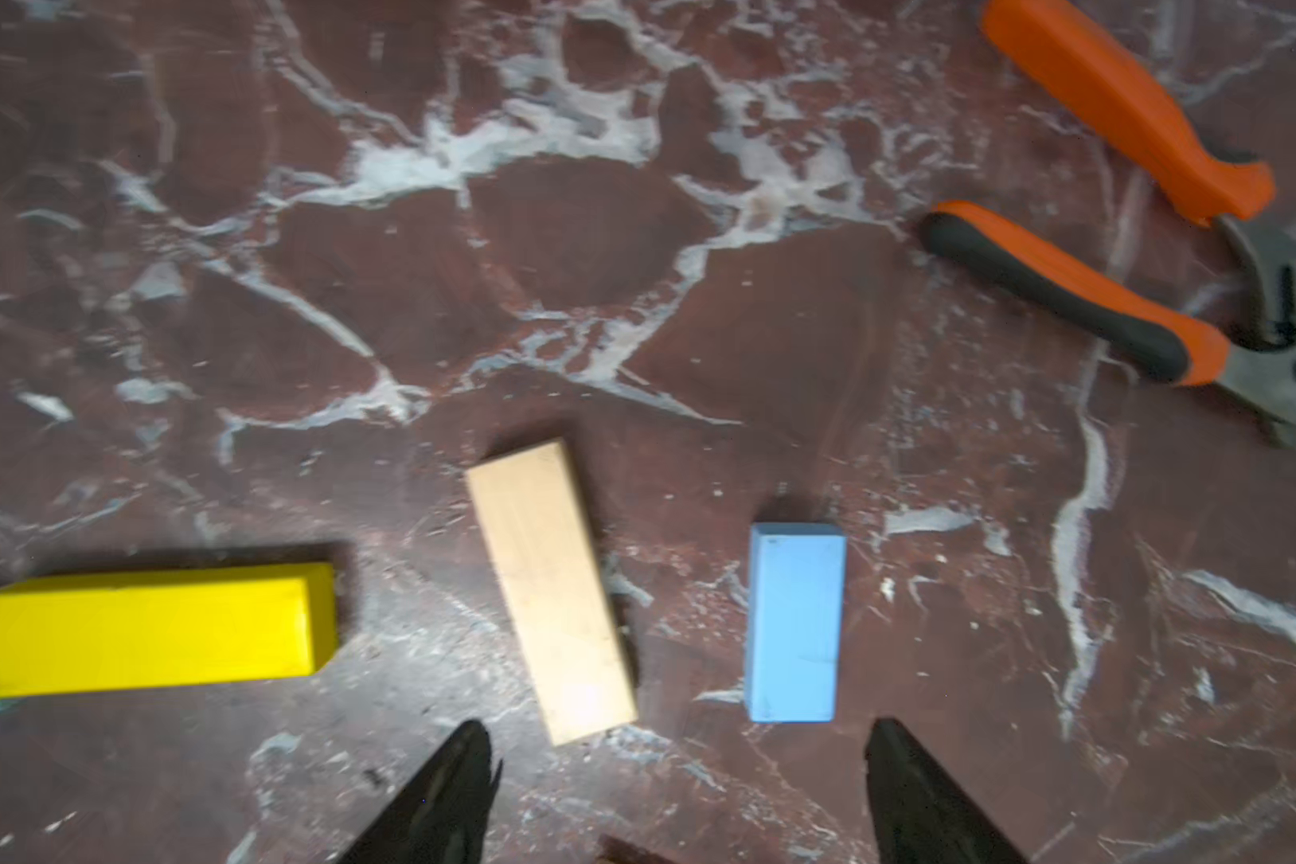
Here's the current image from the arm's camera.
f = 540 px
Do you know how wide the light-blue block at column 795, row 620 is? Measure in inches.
1.2
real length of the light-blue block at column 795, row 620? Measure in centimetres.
6.4
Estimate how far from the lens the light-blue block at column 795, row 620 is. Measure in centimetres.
17.8
